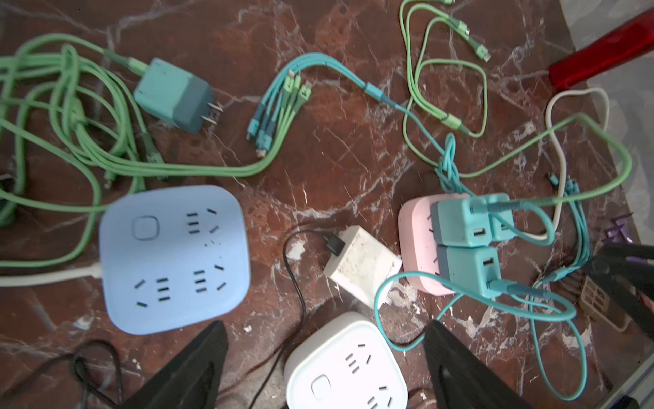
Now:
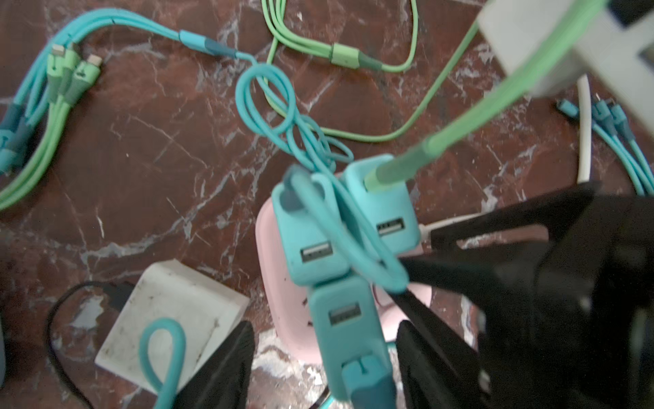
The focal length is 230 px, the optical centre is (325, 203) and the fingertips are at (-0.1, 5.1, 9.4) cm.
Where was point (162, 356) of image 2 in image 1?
[367, 277]
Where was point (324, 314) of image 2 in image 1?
[481, 260]
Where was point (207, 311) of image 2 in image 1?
[389, 257]
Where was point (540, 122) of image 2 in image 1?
[539, 183]
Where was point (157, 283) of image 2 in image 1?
[365, 237]
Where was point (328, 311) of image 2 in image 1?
[482, 259]
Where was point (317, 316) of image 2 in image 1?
[479, 260]
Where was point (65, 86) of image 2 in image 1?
[293, 99]
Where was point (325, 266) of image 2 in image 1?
[482, 239]
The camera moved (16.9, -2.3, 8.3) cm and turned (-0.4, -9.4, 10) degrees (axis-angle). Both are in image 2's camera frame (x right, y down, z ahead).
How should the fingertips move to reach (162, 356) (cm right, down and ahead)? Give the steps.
In image 1: (367, 277)
Lens distortion: small
Corrected for the turn = (367, 277) rotated by (0.4, 9.4, -10) degrees = (420, 267)
Shift in x = 420 - 162 = 258 px
Pixels from centre = 420 - 325 = 95 px
Depth = (focal length · move right - pixels from centre · move ahead) / shift = (230 · 16.9 - 95 · 8.3) / 258 = (3887 - 788.5) / 258 = 3098.5 / 258 = 12.0 cm
Right of the camera ≈ -8.5 cm
Down from the camera ≈ 7.5 cm
From the fingertips = (right, down, depth) - fingertips = (-8.5, 7.5, 12.0) - (-0.1, 5.1, 9.4) = (-8.4, 2.4, 2.6) cm
Would closing now pinch that exact spot? no
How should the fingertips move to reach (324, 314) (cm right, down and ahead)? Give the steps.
In image 1: (481, 260)
Lens distortion: small
Corrected for the turn = (481, 260) rotated by (0.4, 9.4, -10) degrees = (552, 231)
Shift in x = 552 - 324 = 228 px
Pixels from centre = 552 - 325 = 227 px
Depth = (focal length · move right - pixels from centre · move ahead) / shift = (230 · 16.9 - 227 · 8.3) / 228 = (3887 - 1884.1) / 228 = 2002.9 / 228 = 8.8 cm
Right of the camera ≈ 0.0 cm
Down from the camera ≈ 4.0 cm
From the fingertips = (right, down, depth) - fingertips = (0.0, 4.0, 8.8) - (-0.1, 5.1, 9.4) = (0.1, -1.1, -0.6) cm
Would closing now pinch that exact spot? maybe
